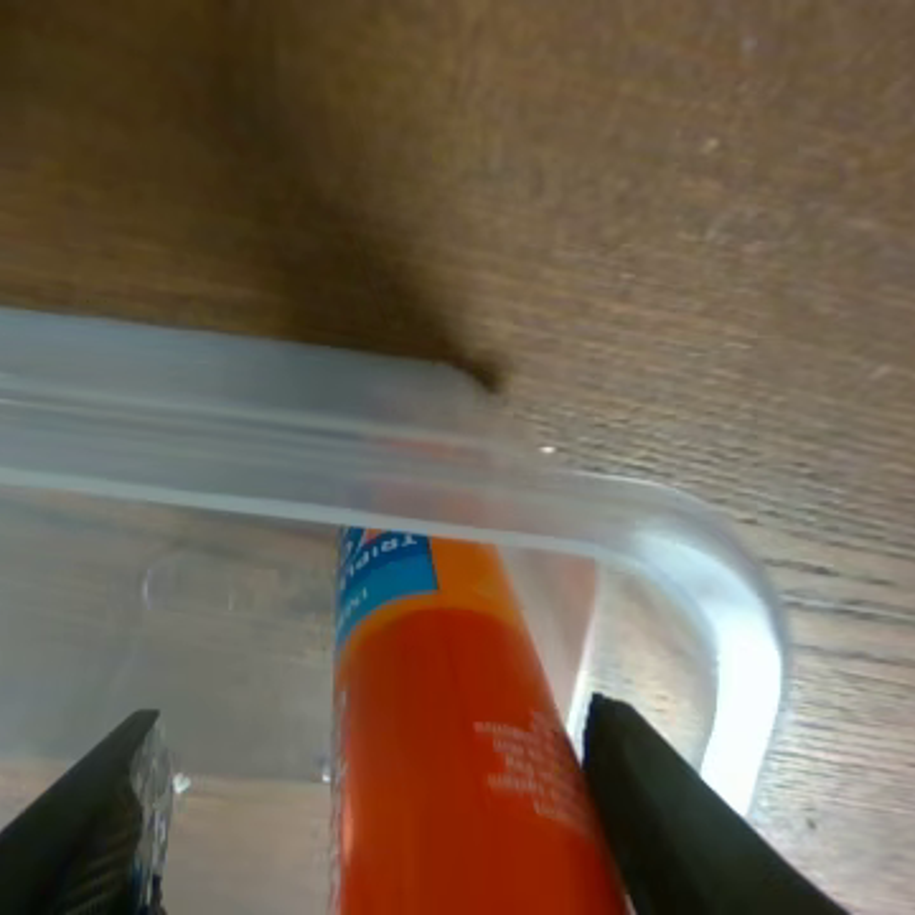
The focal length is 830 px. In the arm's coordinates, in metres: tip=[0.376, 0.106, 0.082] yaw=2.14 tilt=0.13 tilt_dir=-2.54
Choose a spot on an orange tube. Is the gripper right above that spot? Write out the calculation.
Orange tube: at (420, 608)
Spot straight below the gripper: (347, 491)
Offset right in the picture ~ 0.010 m
Offset up in the picture ~ 0.010 m, ignoring height (the point only appears below the landing spot because of the viewpoint)
Picture right, in the arm's axes = (cos(yaw), sin(yaw)) = (cos(2.14), sin(2.14)) = (-0.539, 0.842)
Picture up, in the arm's axes = (-sin(yaw), cos(yaw)) = (-0.842, -0.539)
Move = offset right * picture right + offset up * picture up = 0.010 * (-0.539, 0.842) + 0.010 * (-0.842, -0.539) = (-0.014, 0.003) m
Goal = tip + move = (0.376, 0.106) + (-0.014, 0.003) = (0.362, 0.109) m
Length of the move = sqrt((-0.014)**2 + 0.003**2) = 0.014 m
Lined up (within 0.02 m)? 0.014 < 0.02, so yes
